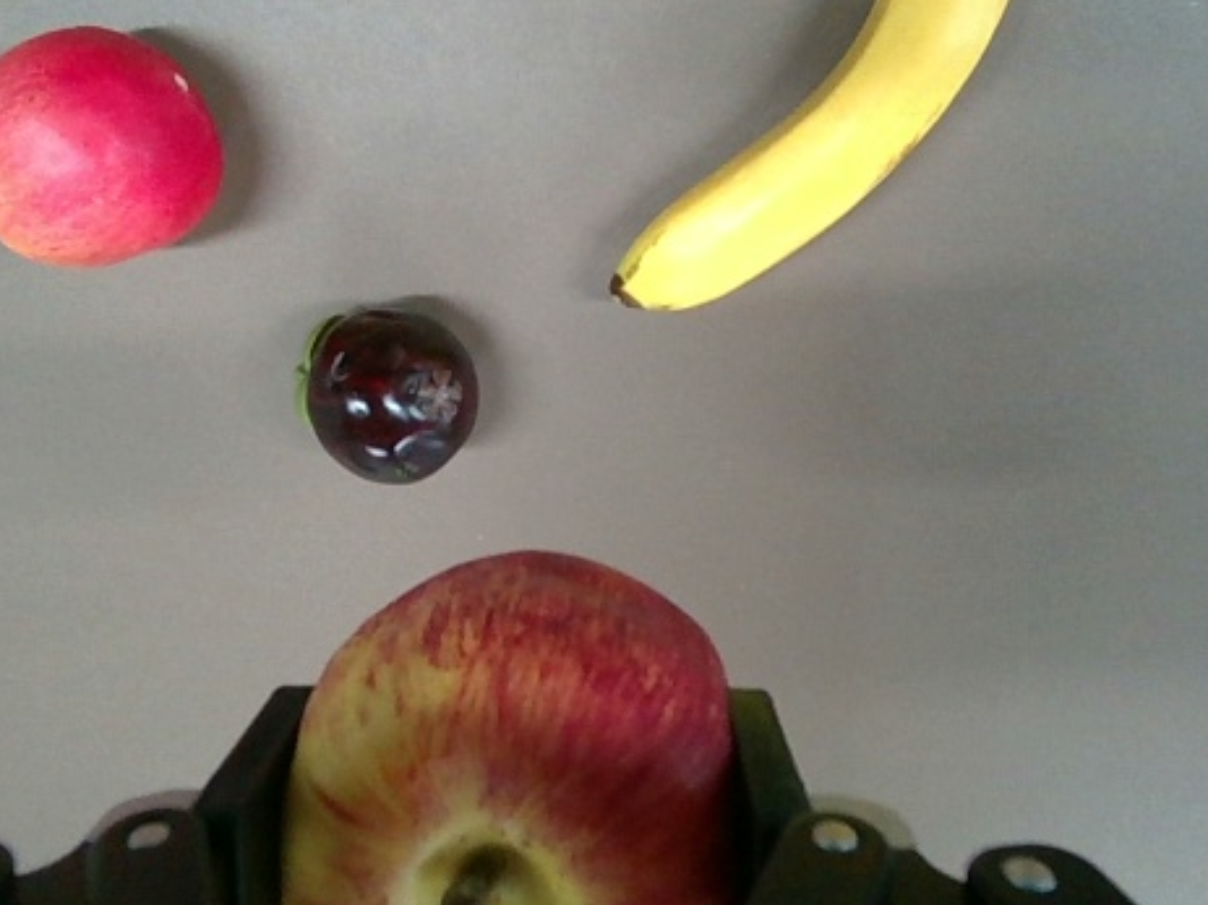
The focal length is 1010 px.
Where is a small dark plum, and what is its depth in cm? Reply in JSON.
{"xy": [392, 395], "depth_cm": 33.9}
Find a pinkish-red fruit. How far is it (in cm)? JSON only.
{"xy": [87, 142], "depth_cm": 30.1}
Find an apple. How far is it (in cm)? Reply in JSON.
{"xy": [507, 778], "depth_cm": 12.2}
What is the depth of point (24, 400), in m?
0.403
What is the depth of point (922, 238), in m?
0.358
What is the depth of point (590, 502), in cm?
40.3
